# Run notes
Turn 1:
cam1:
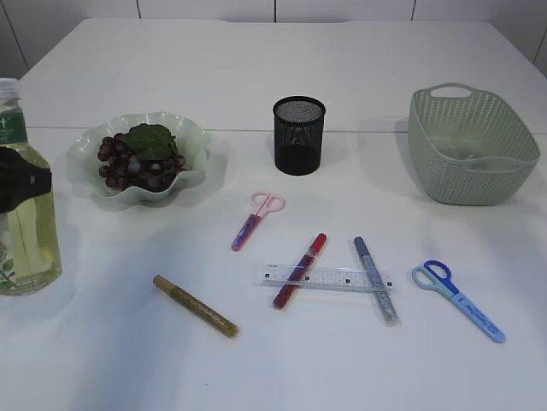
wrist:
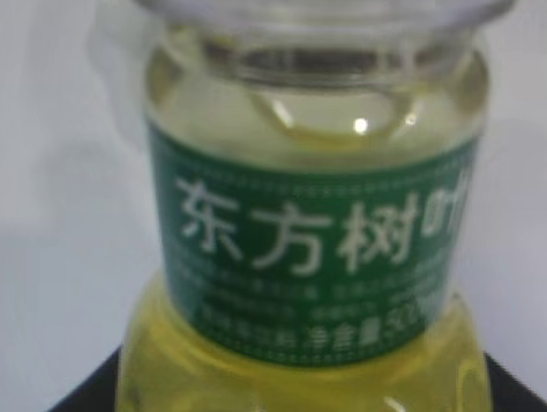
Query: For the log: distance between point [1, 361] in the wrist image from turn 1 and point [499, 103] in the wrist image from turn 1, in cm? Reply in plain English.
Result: Around 33.2 centimeters, point to point.
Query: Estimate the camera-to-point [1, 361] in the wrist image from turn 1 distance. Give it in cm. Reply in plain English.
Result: That's 28.3 centimeters.
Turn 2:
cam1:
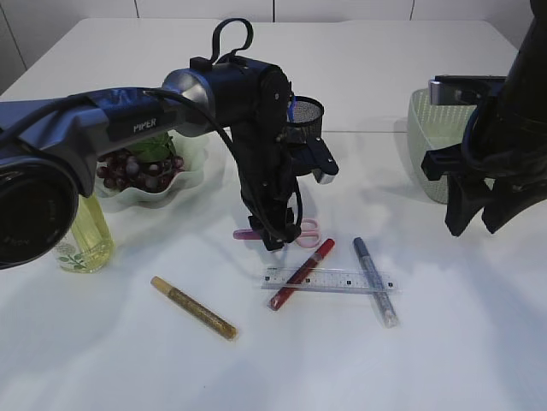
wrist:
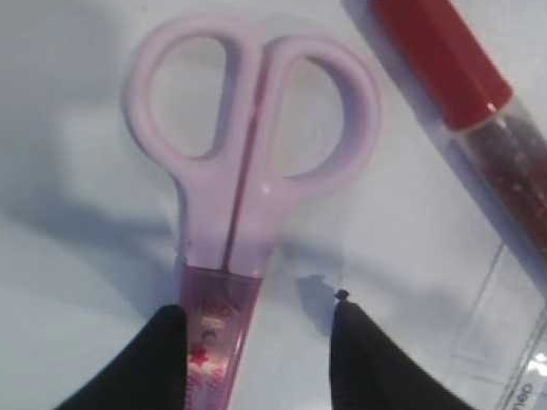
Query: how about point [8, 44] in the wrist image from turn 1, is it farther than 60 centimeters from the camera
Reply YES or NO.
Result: NO.
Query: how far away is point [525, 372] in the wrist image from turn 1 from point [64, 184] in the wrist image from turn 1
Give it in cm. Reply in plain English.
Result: 27.3 centimeters or so.
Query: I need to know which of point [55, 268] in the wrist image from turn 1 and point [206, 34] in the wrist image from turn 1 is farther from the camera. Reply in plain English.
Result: It's point [206, 34] in the wrist image from turn 1.
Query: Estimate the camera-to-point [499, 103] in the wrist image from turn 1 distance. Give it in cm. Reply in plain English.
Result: The depth is 37.8 centimeters.
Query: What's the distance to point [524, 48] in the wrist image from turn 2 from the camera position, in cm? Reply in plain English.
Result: That's 11.2 centimeters.
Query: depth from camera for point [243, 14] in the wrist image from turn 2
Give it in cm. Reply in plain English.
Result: That's 10.8 centimeters.
